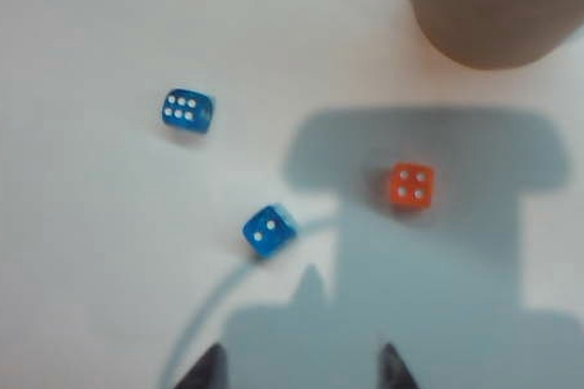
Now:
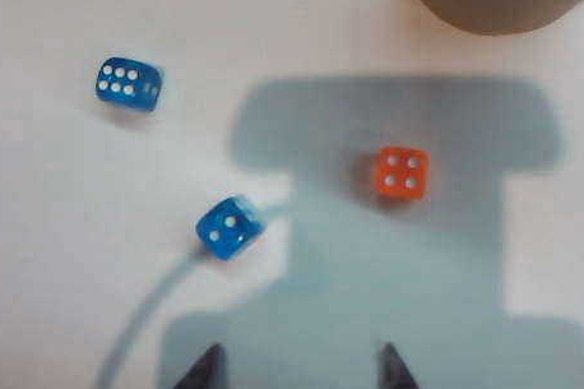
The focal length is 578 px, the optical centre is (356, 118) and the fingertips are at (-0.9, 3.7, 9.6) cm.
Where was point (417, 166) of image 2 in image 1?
[425, 180]
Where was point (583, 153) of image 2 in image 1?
out of view
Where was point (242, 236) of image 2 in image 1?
[280, 237]
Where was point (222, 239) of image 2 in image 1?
[264, 239]
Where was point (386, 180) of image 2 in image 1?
[399, 192]
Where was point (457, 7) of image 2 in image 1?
[461, 49]
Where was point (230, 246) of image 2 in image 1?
[270, 245]
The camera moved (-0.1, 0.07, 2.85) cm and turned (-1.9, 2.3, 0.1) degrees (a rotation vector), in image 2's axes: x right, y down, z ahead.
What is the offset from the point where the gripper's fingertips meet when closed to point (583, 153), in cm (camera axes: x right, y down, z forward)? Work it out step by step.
Match in image 1: out of view, so can't triangulate
Estimated depth ≈ 14.6 cm
Right of the camera = (x - centre x) × depth / focal length = (583 - 356) × 14.6 / 578 = 5.7 cm
Down from the camera = (y - centre y) × depth / focal length = (153 - 118) × 14.6 / 578 = 0.9 cm
From the fingertips = (right, down, depth) - fingertips = (5.7, 0.9, 14.6) - (-0.9, 3.7, 9.6) = (6.6, -2.8, 5.0) cm
If I closed now, would that point be between the fingertips? no
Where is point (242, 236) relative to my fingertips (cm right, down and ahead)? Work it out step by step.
Match in image 1: (280, 237)
Lens distortion: small
Corrected for the turn = (280, 237) rotated by (1.9, -2.3, -0.1) degrees = (257, 218)
Disparity in y = 218 - 236 = -18 px
Pixels from centre = 218 - 118 = 100 px
Depth = (focal length × move down - pixels from centre × move ahead) / disparity = (578 × 0.07 - 100 × 2.85) / (-18) = (40.46 - 285) / (-18) = -244.54 / (-18) = 13.6 cm
Right of the camera = (x - centre x) × depth / focal length = (242 - 356) × 13.6 / 578 = -2.7 cm
Down from the camera = (y - centre y) × depth / focal length = (236 - 118) × 13.6 / 578 = 2.8 cm
From the fingertips = (right, down, depth) - fingertips = (-2.7, 2.8, 13.6) - (-0.9, 3.7, 9.6) = (-1.8, -0.9, 4.0) cm
If I closed now, would that point be between the fingertips? no
